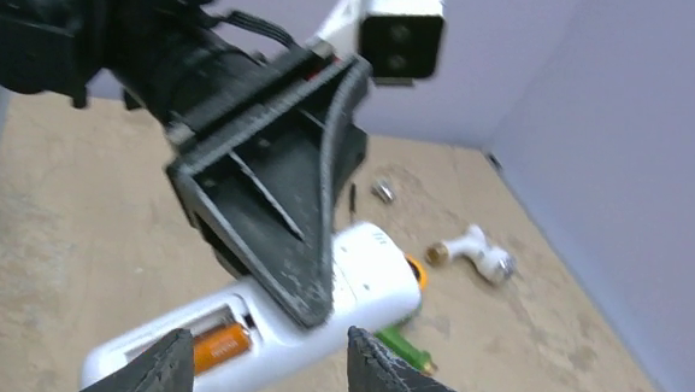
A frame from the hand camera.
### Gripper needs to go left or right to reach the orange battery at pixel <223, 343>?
Left, I think.

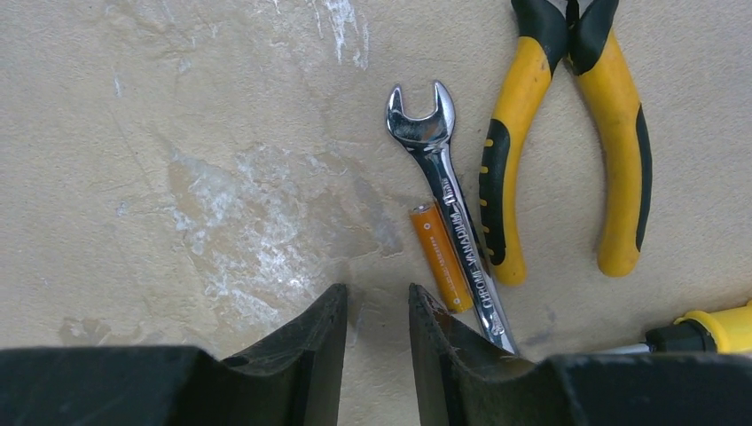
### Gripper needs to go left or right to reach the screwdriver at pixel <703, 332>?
Right, I think.

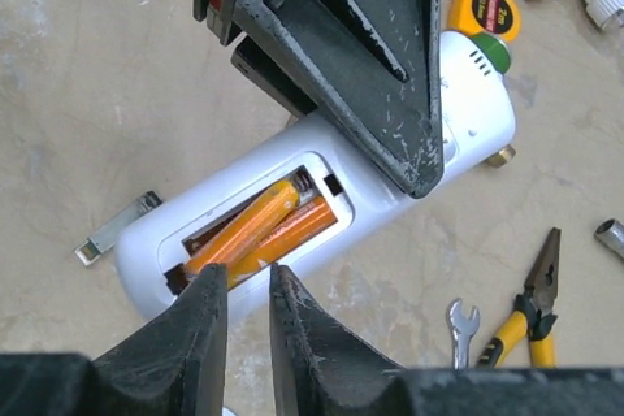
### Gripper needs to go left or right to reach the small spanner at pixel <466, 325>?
Right, I think.

